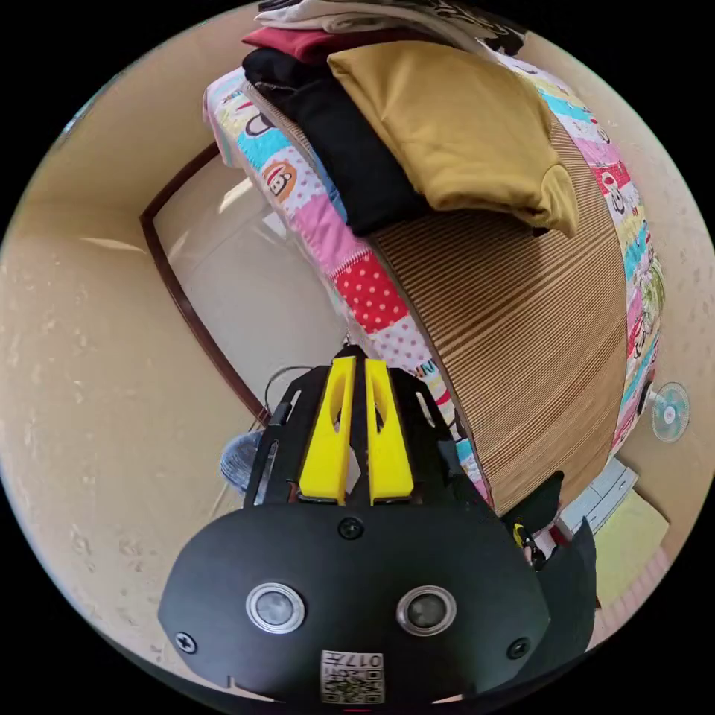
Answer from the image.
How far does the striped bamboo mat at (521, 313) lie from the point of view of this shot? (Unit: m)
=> About 0.351 m
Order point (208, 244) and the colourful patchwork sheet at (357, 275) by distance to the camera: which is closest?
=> The colourful patchwork sheet at (357, 275)
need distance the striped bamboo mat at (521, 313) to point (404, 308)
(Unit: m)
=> About 0.266 m
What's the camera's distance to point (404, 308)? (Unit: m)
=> About 0.332 m
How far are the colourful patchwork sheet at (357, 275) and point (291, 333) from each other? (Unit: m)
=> About 0.777 m
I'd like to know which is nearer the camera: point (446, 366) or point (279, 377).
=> Point (446, 366)
